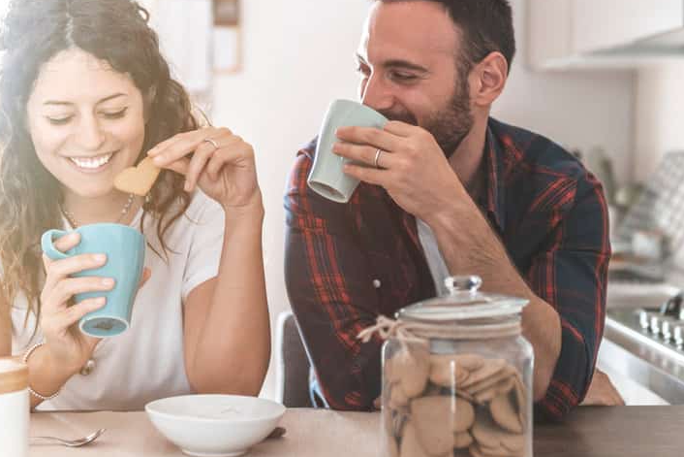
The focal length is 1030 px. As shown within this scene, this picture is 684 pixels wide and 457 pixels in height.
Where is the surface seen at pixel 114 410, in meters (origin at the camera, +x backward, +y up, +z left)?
(-1.34, -0.23, 0.29)

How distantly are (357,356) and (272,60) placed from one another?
7.57 feet

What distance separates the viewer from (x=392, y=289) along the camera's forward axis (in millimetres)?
1601

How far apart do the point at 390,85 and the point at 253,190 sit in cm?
34

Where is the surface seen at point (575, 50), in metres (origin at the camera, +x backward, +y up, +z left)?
(-3.10, 0.54, -0.71)

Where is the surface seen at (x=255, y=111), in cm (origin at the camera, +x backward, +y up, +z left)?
(-359, 41, 30)

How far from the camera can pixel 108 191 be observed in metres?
1.49

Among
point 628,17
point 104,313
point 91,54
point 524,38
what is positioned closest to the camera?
point 104,313

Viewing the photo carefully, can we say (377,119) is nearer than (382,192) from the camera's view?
Yes

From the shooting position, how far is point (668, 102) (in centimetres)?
334

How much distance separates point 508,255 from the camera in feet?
4.91

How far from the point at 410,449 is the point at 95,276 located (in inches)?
14.8

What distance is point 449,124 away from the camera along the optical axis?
1.63 metres

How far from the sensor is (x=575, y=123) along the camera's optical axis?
3.60 metres

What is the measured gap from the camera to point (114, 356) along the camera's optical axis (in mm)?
1522

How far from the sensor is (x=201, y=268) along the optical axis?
1.51m

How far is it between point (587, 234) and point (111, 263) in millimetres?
780

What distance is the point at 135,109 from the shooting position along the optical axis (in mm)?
1412

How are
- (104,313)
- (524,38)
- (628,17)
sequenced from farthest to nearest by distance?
(524,38) > (628,17) > (104,313)

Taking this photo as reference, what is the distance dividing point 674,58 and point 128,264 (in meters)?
2.37

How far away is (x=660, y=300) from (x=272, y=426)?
1743 millimetres

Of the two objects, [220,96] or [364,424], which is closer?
[364,424]

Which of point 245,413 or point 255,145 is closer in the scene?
point 245,413
